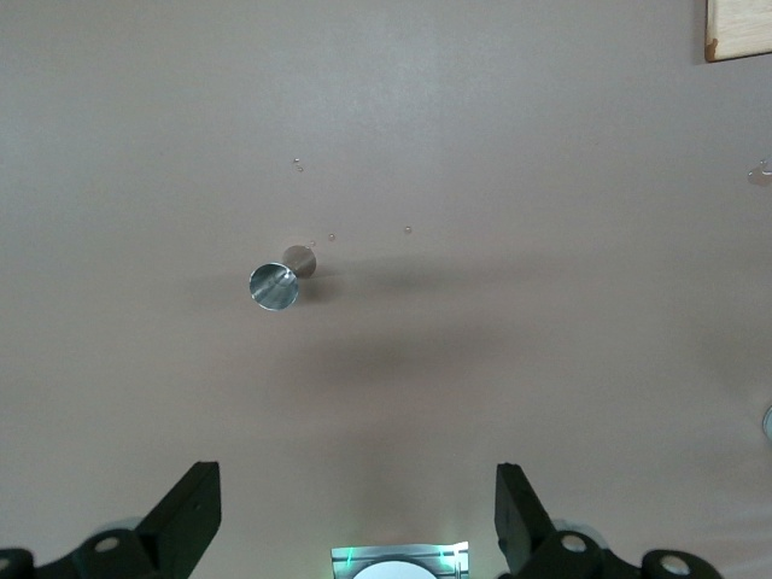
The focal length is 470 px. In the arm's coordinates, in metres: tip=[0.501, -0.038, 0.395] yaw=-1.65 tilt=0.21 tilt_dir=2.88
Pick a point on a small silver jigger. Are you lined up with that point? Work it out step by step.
Small silver jigger: pixel (274, 284)
Going straight down, the gripper lands at: (394, 246)
Offset right in the picture ≈ -0.114 m
Offset up in the picture ≈ -0.014 m
Picture right, in the arm's axes = (cos(yaw), sin(yaw)) = (cos(-1.65), sin(-1.65)) = (-0.079, -0.997)
Picture up, in the arm's axes = (-sin(yaw), cos(yaw)) = (0.997, -0.079)
Move = offset right · picture right + offset up · picture up = -0.114 · (-0.079, -0.997) + (-0.014) · (0.997, -0.079) = (-0.005, 0.115) m
Target = tip + move = (0.501, -0.038) + (-0.005, 0.115) = (0.496, 0.077) m
Distance to move = √((-0.005)² + 0.115²) = 0.115 m
Lined up (within 0.02 m)? 0.115 ≥ 0.02, so no
